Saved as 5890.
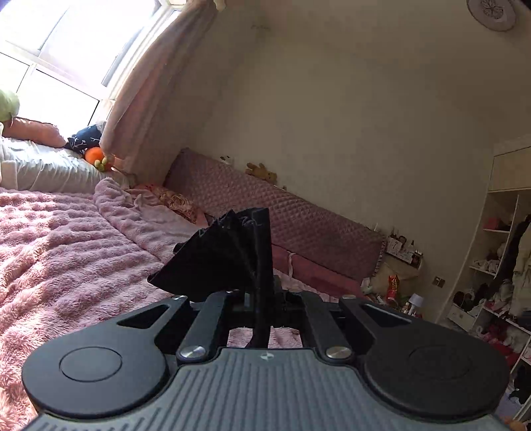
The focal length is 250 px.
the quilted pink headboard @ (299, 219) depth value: 2.06 m
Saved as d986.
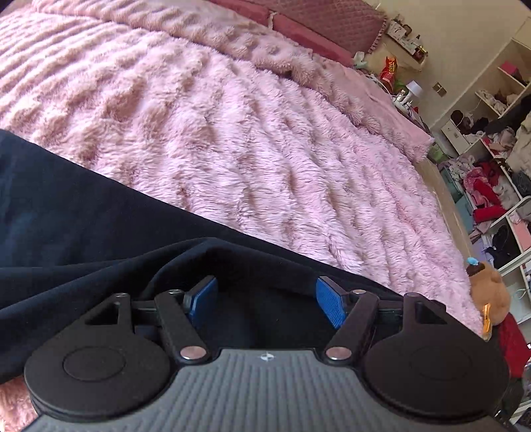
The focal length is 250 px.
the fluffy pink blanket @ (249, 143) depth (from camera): 0.35 m
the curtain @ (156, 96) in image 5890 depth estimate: 1.43 m
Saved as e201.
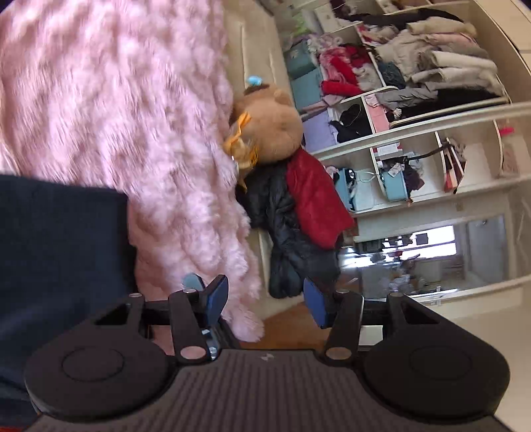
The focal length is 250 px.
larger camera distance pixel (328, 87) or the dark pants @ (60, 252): Pixel (328, 87)
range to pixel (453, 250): 2.16 m
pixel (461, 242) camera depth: 2.10 m
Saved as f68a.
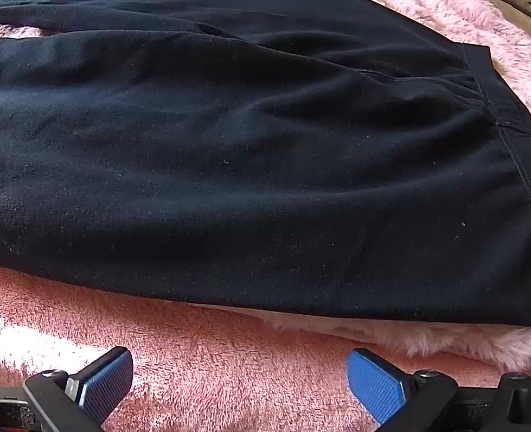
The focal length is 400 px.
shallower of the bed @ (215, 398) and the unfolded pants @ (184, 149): The bed
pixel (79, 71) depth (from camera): 0.26 m
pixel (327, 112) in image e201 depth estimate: 1.62 m
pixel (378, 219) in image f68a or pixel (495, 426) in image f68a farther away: Pixel (378, 219) in image f68a
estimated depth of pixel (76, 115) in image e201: 0.18 m
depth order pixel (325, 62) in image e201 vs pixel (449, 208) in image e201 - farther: Pixel (449, 208) in image e201
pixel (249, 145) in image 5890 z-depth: 2.32 m
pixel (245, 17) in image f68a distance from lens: 0.37 m
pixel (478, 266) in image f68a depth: 0.25 m
